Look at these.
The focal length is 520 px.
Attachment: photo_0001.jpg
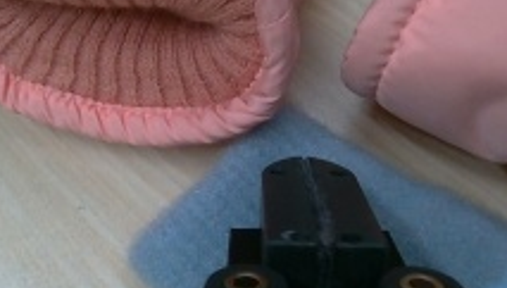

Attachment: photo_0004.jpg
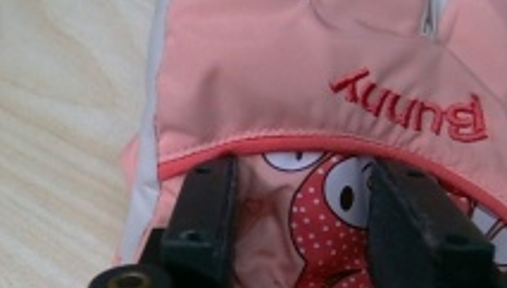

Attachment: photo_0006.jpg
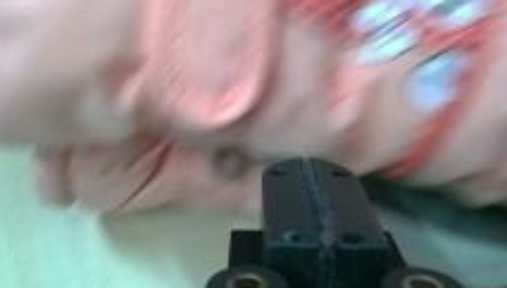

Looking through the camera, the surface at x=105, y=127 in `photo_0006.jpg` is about 14.0 centimetres away.
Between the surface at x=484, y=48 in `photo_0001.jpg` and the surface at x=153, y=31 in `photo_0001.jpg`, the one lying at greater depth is the surface at x=153, y=31 in `photo_0001.jpg`.
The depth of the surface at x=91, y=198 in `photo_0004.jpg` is 14.1 centimetres.
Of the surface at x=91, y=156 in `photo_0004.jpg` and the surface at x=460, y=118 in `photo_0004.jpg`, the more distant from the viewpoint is the surface at x=91, y=156 in `photo_0004.jpg`.
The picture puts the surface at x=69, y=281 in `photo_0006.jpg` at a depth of 16.8 centimetres.
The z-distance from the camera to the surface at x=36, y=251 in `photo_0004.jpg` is 13.7 centimetres.
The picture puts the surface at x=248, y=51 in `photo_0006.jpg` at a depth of 12.2 centimetres.
